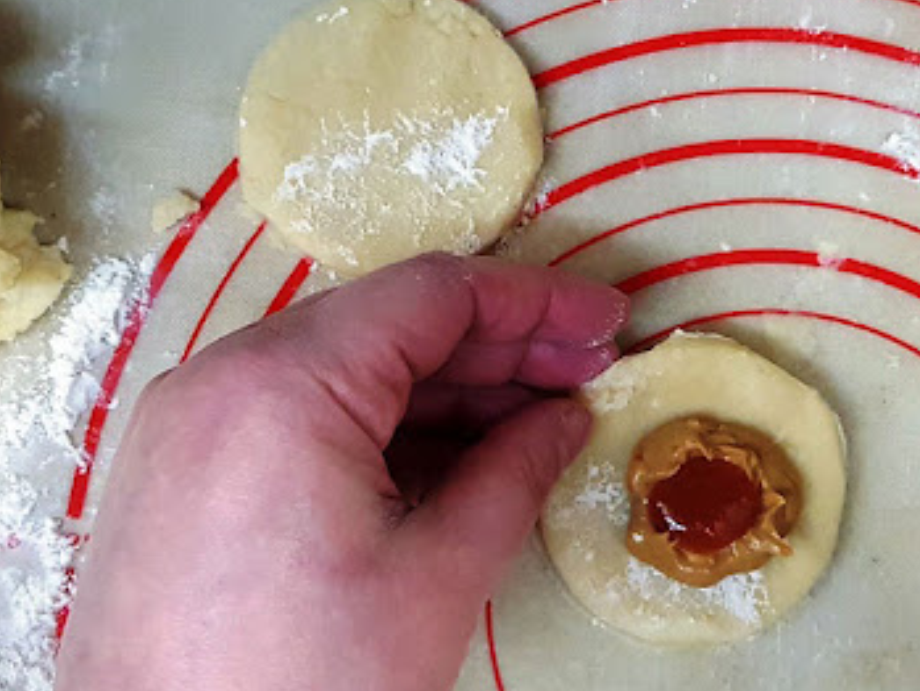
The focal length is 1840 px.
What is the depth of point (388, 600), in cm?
35.1
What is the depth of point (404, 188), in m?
0.416
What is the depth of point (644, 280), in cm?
42.8
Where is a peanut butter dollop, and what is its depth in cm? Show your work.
Position in the image: (710, 499)
Edges: (633, 505), (802, 494)
Apparent size = √((802 − 633)² + (505 − 494)²) = 169 px
Actual size ≈ 3.7 cm
Depth = focal length × actual size ÷ apparent size = 1840 × 3.7 ÷ 169 = 40.3 cm
